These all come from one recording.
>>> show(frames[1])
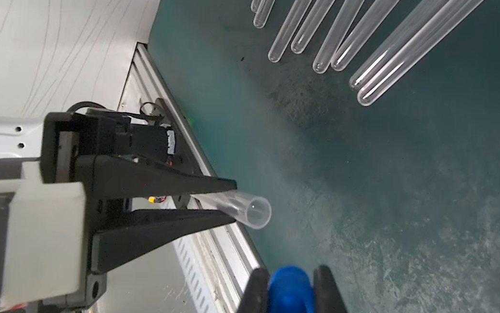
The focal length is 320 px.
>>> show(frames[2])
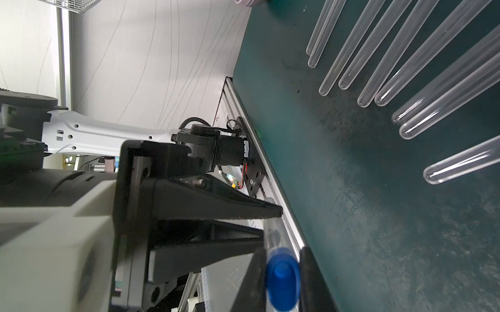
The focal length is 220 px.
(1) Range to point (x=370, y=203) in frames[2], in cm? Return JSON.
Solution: {"result_cm": 22.0}
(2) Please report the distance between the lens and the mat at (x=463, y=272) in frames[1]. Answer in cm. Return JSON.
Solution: {"result_cm": 19.9}
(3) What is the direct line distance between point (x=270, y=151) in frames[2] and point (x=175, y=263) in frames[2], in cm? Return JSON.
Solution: {"result_cm": 29.8}
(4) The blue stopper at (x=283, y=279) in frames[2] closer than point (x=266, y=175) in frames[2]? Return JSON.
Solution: {"result": true}
